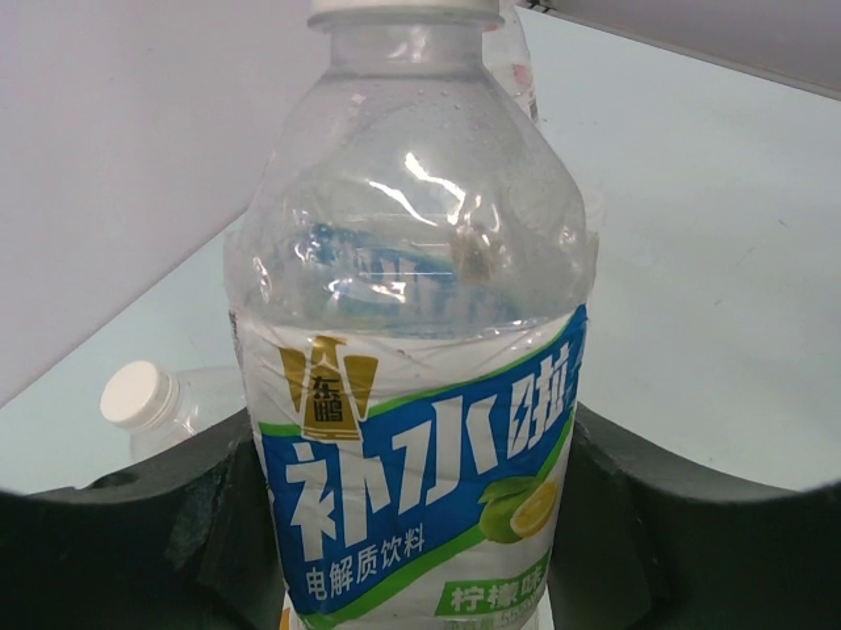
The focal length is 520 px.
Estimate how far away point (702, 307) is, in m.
0.451
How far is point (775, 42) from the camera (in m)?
0.586
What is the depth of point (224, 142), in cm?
64.5
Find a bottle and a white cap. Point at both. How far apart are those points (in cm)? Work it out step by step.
Bottle: pixel (162, 407), depth ≈ 29.0 cm
White cap: pixel (138, 397), depth ≈ 28.5 cm
Gap across the image ≈ 1.3 cm
Depth gap = 29.0 − 28.5 = 0.5 cm
Total distance = √(gap across the image² + depth gap²) = √(1.3² + 0.5²) = 1.4 cm
